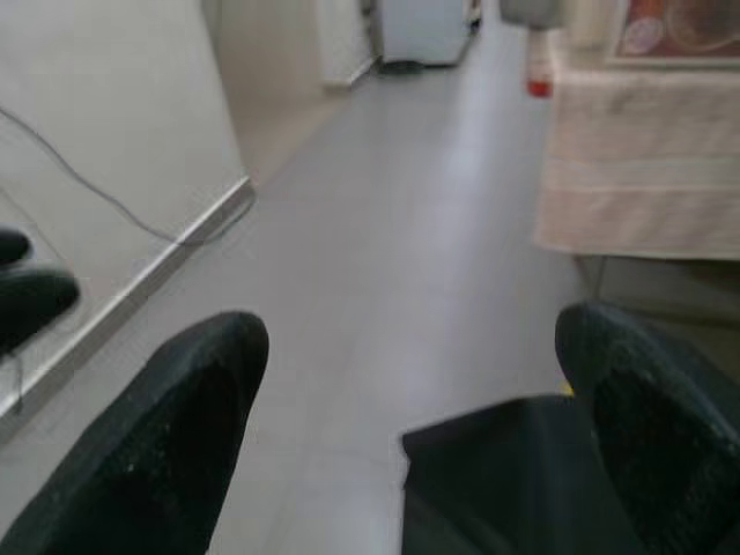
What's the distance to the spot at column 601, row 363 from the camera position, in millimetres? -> 81 millimetres.
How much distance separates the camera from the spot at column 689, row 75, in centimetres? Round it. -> 49 centimetres.
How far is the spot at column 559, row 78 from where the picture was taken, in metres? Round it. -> 0.54 metres.
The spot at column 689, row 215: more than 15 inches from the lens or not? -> Yes.
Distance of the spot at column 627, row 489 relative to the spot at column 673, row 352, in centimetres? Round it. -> 2 centimetres.
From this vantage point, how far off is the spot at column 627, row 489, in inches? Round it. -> 3 inches.
